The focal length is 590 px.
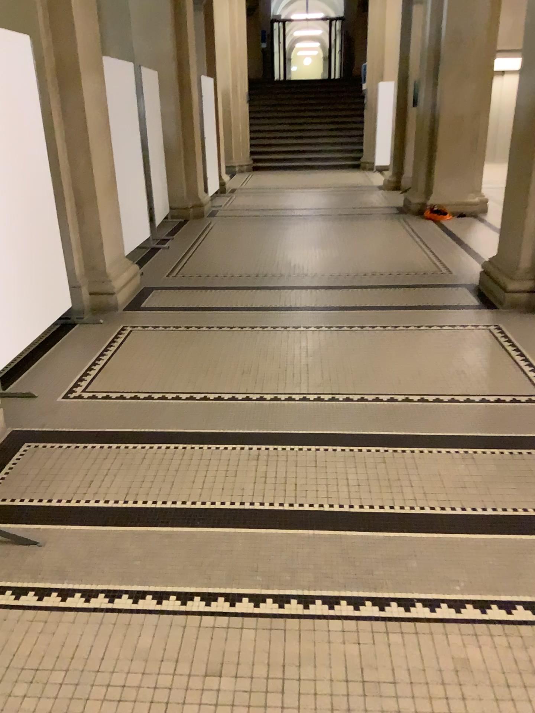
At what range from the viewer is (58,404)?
3305 millimetres

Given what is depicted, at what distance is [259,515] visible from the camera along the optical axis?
93.1 inches

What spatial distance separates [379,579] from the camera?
202 centimetres

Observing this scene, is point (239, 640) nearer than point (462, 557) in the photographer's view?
Yes

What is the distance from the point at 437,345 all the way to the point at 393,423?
46.1 inches

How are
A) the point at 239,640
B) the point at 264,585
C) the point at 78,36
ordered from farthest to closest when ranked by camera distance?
the point at 78,36 > the point at 264,585 > the point at 239,640

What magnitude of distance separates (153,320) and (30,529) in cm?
251

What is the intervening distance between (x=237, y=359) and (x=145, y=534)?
1769mm

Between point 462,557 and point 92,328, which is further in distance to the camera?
point 92,328

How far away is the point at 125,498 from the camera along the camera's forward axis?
8.14 feet

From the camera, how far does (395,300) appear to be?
491 centimetres

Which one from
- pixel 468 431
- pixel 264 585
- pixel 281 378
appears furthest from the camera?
pixel 281 378

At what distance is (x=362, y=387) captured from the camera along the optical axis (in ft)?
11.3

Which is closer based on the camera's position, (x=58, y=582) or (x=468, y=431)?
(x=58, y=582)

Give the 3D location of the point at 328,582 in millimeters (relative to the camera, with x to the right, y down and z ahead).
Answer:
(212, 793, 2016)

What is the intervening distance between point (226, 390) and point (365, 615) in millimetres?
1790

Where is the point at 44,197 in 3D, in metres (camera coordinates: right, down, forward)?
(-1.44, -0.98, 3.85)

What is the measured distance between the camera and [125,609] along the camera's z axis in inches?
75.5

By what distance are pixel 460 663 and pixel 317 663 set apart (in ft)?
1.34

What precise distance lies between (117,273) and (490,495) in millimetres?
3505

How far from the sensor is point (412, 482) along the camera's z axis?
255 cm

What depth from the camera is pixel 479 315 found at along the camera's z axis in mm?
4535

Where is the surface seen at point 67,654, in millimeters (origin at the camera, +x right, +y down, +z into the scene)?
(-594, 911, 1769)
